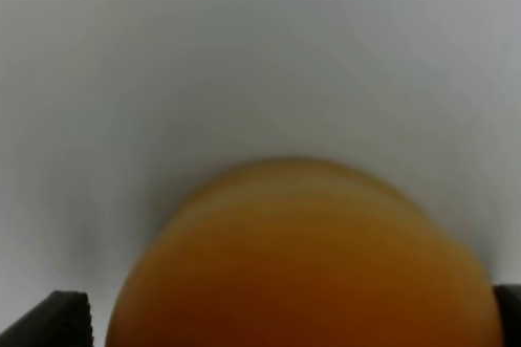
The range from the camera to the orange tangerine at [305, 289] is 9.3 centimeters.
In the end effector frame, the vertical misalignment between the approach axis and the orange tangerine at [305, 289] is 2.2 centimeters up.
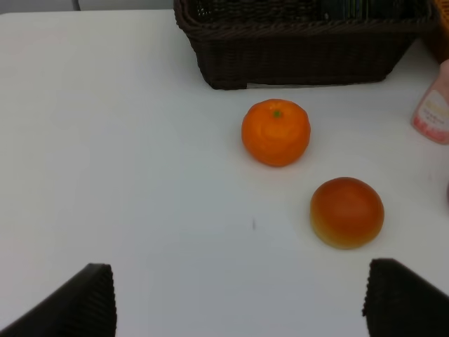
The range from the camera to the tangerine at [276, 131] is 41.2 centimeters.
